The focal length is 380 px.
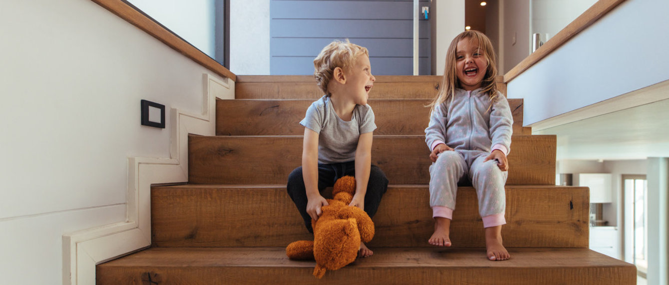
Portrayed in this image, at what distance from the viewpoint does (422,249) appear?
3.56ft

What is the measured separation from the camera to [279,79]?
2.02m

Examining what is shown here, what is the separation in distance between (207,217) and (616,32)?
1.28 metres

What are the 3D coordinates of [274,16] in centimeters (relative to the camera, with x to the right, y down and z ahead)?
(-51, -108, 329)

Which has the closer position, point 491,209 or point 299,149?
point 491,209

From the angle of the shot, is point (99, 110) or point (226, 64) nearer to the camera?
point (99, 110)

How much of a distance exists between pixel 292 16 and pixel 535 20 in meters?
1.88

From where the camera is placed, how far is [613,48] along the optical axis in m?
1.08

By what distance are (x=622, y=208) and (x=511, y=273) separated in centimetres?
608

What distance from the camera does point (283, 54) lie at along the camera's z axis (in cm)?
329

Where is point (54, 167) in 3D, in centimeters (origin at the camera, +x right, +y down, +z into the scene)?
(-62, 5, 84)

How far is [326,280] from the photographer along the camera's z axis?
911 millimetres

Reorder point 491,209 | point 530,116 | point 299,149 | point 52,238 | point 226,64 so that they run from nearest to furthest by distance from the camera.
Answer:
point 52,238, point 491,209, point 299,149, point 530,116, point 226,64

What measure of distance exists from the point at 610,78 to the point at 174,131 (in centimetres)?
136

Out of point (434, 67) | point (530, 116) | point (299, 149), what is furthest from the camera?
point (434, 67)

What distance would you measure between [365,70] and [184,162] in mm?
714

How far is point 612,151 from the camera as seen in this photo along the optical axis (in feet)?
11.4

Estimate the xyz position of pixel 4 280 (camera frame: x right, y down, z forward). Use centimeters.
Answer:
(-64, 27, 74)

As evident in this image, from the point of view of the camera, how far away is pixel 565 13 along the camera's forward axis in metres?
1.58

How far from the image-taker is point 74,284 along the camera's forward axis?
2.85ft

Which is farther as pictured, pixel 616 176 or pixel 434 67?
pixel 616 176

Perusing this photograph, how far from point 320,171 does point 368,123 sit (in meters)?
0.22

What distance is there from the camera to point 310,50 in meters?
3.29
